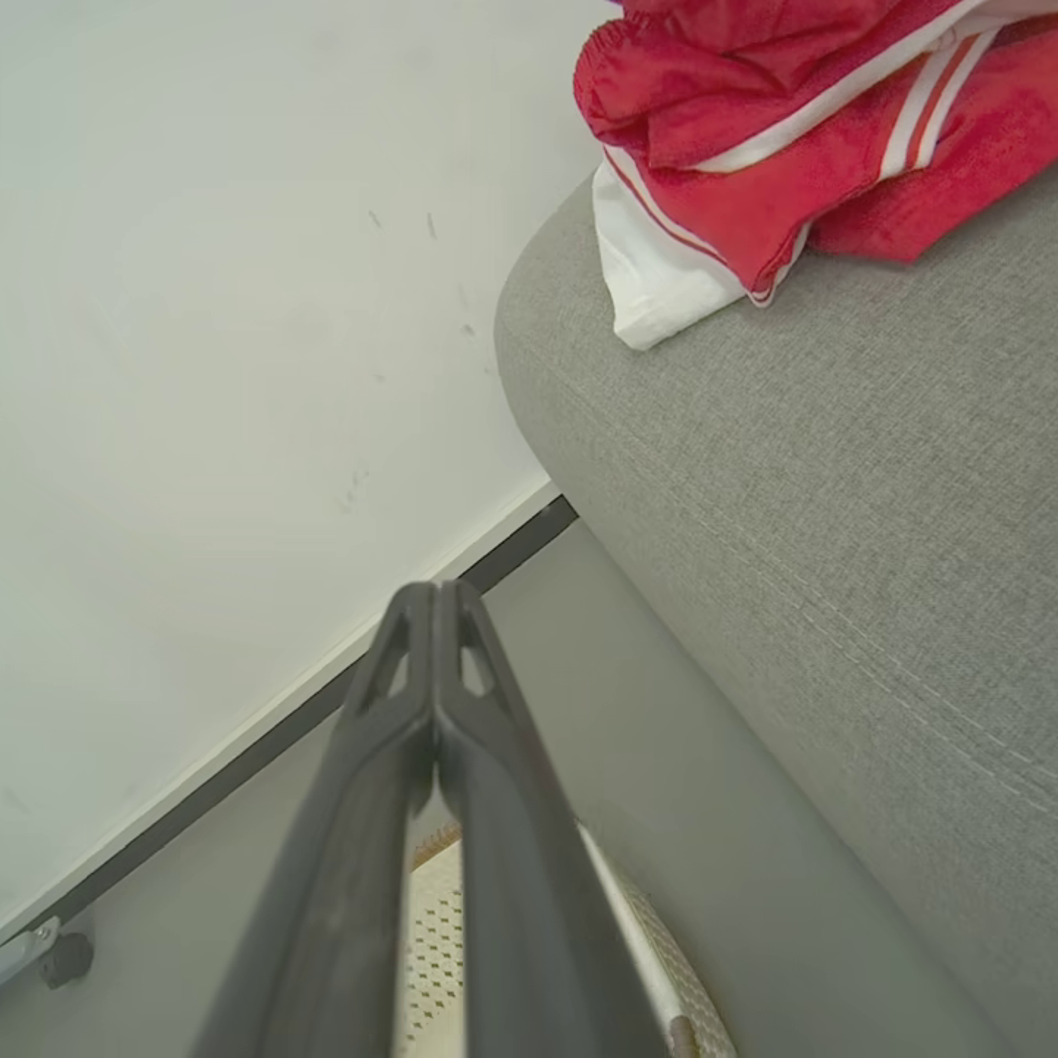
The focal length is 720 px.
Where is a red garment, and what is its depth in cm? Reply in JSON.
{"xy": [1001, 100], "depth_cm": 20.9}
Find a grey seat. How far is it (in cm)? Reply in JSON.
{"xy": [988, 490], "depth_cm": 19.1}
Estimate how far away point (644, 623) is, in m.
0.669
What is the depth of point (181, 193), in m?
0.552
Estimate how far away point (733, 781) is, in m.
0.538
